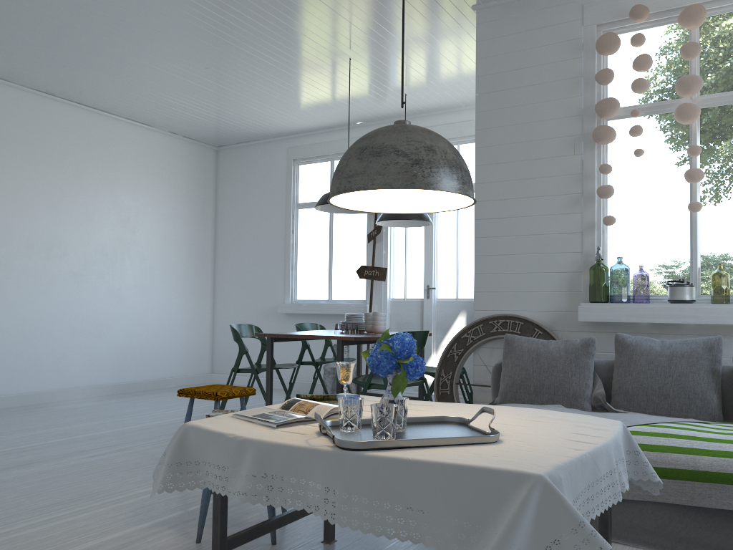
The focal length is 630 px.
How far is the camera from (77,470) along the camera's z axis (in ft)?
14.6

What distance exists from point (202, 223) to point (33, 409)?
12.3 ft

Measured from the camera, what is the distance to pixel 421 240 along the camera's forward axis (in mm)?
8137

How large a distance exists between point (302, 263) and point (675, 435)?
21.1 ft

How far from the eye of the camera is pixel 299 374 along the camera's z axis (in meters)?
8.98

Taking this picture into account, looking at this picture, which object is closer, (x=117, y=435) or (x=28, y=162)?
(x=117, y=435)

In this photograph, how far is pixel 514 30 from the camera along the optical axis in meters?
5.09

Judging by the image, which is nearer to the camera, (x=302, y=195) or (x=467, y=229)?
(x=467, y=229)

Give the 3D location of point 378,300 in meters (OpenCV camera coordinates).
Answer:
(0.16, 0.18, 8.34)

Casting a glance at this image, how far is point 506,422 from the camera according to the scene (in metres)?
2.53

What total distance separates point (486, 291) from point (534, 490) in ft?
11.4

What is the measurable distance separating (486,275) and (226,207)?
5.76m

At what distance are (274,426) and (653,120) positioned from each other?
3721 mm

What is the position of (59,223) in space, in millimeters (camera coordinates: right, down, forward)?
(-3731, -770, 7703)

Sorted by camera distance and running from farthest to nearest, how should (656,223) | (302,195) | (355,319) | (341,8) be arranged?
(302,195) > (355,319) > (341,8) > (656,223)

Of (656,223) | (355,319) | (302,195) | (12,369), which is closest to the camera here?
(656,223)

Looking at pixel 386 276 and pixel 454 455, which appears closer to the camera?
pixel 454 455

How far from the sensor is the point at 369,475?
194cm

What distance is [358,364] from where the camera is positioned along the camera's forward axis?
7.08m

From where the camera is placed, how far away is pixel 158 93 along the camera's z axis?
24.6 feet

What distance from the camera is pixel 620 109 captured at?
4.70 meters

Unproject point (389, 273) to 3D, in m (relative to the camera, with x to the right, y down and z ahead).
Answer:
(0.31, -0.18, 8.35)

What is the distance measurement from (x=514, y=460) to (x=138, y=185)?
793cm
